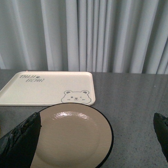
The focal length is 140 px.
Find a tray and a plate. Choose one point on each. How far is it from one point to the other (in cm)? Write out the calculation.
Tray: at (41, 89), depth ~ 58.8 cm
Plate: at (72, 140), depth ~ 35.3 cm
Difference in the image plane ~ 19.4 cm
Depth difference = 58.8 - 35.3 = 23.5 cm
Straight-line distance = sqrt(difference in the image plane**2 + depth difference**2) = sqrt(19.4**2 + 23.5**2) = 30.5 cm
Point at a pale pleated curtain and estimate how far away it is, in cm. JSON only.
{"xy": [110, 35], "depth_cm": 65.4}
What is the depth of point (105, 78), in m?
0.683
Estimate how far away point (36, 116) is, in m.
0.094
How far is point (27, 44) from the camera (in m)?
0.672
